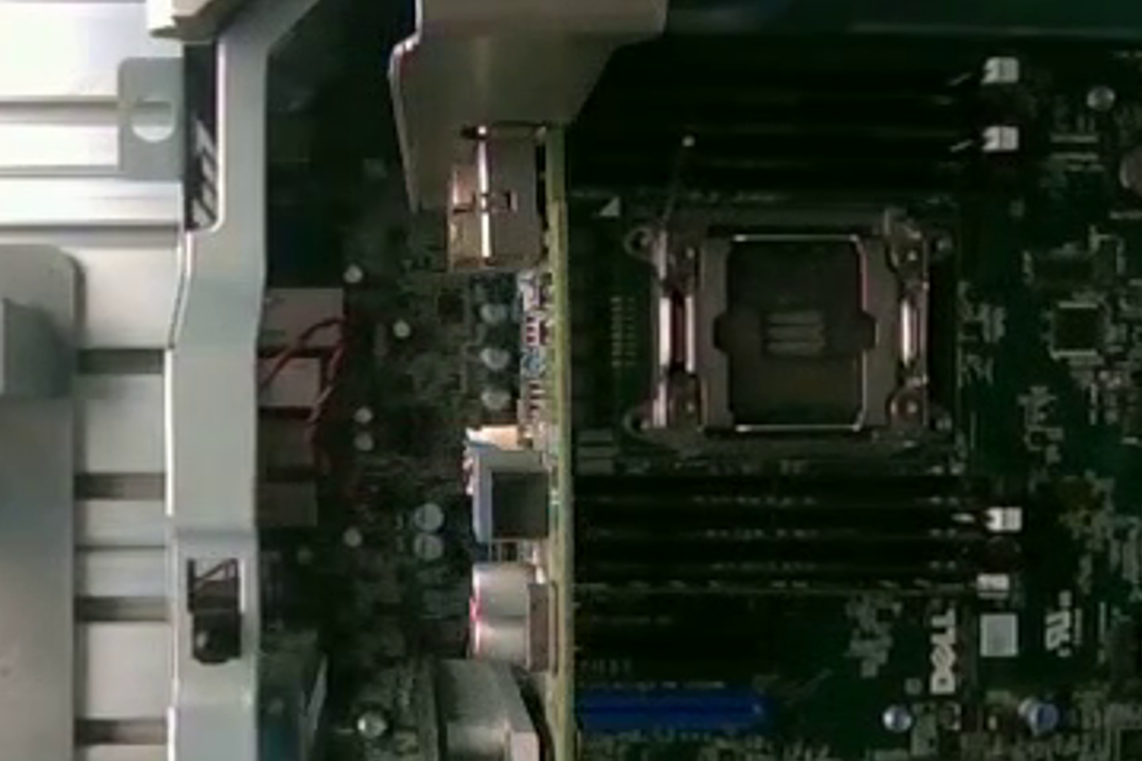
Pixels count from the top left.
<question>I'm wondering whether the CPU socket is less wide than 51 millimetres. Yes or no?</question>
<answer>No</answer>
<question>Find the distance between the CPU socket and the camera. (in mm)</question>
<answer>384</answer>
